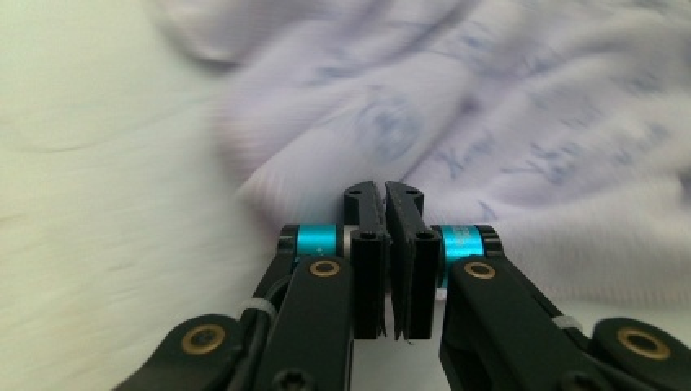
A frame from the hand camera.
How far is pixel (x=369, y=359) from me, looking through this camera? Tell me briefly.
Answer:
Estimated at 4.2 inches.
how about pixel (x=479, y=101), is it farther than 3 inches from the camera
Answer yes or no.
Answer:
yes
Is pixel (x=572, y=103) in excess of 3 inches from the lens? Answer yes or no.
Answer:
yes
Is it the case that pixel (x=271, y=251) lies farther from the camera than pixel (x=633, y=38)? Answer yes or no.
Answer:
no
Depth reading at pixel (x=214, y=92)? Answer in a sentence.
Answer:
That's 6.4 inches.
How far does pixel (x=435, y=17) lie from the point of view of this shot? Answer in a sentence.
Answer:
The camera is 7.2 inches from pixel (x=435, y=17).
